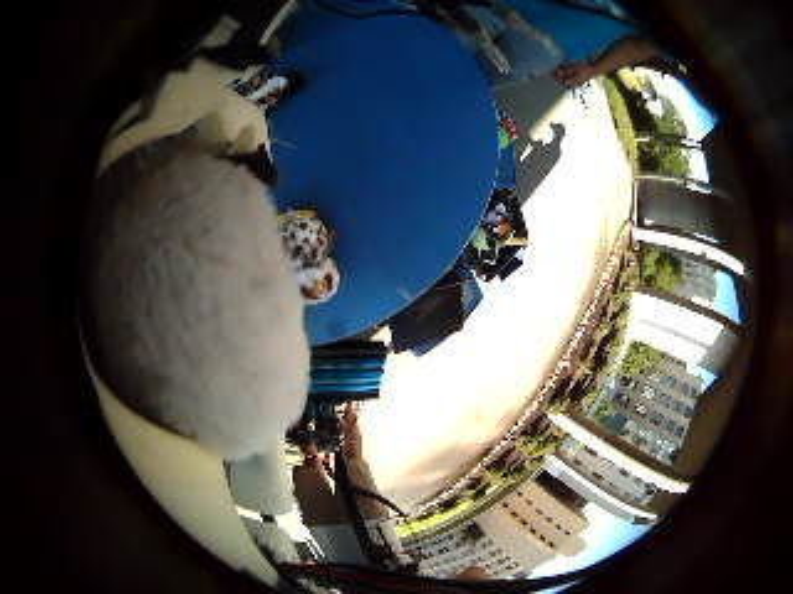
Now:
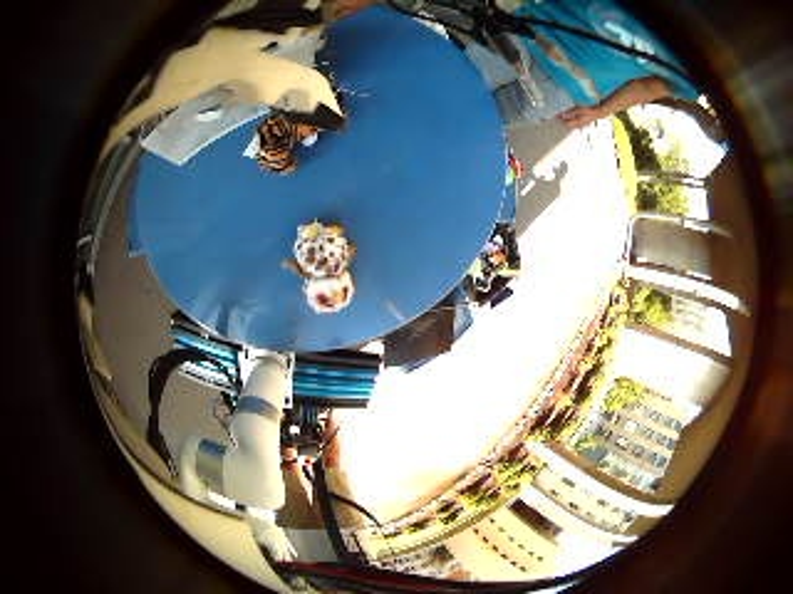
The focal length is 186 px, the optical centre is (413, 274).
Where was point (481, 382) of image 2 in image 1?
[497, 356]
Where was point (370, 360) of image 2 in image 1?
[373, 348]
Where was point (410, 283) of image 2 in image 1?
[404, 262]
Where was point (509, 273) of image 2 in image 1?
[515, 243]
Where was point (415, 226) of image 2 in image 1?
[402, 198]
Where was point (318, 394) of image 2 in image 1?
[325, 390]
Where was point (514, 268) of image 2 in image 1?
[520, 237]
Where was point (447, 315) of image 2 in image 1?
[453, 292]
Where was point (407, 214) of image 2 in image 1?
[391, 185]
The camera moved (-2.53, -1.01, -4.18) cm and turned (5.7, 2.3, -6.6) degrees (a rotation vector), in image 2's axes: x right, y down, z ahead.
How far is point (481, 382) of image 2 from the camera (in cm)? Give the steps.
In image 1: (497, 356)
Lens distortion: too large to triangulate
Depth ≈ 183.0 cm
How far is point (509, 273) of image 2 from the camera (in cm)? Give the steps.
In image 1: (515, 243)
Lens distortion: too large to triangulate
Depth ≈ 122.8 cm
